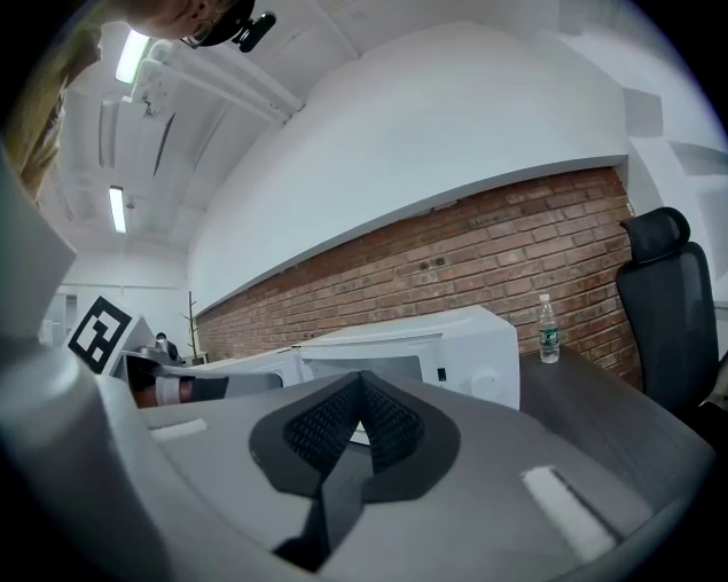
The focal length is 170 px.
Prompt: please estimate depth for pixel (369, 214)
Measure in metres. Just the number.
Response: 0.703

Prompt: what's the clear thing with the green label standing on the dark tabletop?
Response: It's a plastic bottle.

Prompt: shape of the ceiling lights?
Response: Long, narrow strips

Prompt: Which lies at a shorter distance from the camera: the microwave at (422, 348) or pixel (355, 417)?
Response: pixel (355, 417)

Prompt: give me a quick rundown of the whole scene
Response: It's a wide fisheye view of an indoor room with a black gripper in front, a white microwave just beyond it and a bottle on a dark table. Behind are a brick and white wall and a black office chair on the right. A black and white square tag is on the left, and part of a person shows at the top left.

